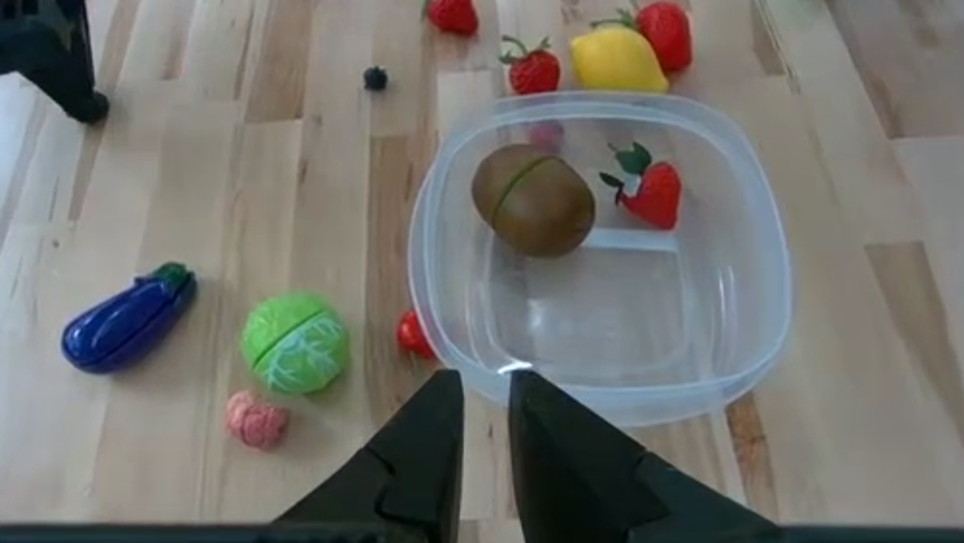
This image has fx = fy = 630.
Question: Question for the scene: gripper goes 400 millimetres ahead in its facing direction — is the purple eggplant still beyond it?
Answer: No

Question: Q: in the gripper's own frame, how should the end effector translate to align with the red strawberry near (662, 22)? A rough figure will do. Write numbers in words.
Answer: One hundred twenty-four millimetres right, eighty-two millimetres up

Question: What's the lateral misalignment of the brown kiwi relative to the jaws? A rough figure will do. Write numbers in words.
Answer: Thirty-seven millimetres right

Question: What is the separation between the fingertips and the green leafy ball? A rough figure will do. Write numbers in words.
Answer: One hundred ninety-eight millimetres

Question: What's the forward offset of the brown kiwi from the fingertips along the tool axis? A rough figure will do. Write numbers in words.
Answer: Two hundred fourteen millimetres

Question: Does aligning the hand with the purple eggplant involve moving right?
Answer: No

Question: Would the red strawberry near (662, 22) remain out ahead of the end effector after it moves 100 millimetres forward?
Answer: Yes

